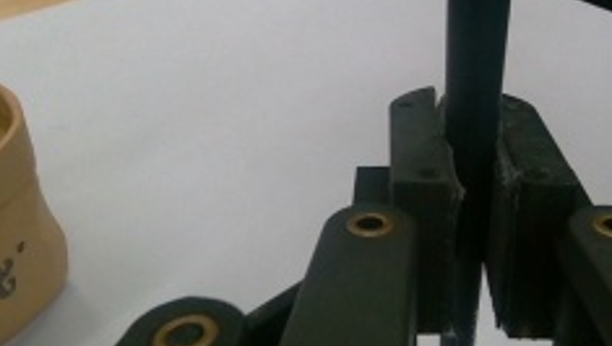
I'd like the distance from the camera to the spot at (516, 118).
9.4 cm

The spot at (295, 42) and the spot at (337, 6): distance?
6.6 cm

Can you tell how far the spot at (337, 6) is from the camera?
43.2 cm

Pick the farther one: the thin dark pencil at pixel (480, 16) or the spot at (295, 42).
the spot at (295, 42)

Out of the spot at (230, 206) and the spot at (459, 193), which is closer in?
the spot at (459, 193)

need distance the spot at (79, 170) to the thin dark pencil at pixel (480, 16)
24.9 cm

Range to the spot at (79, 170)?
28.8 cm

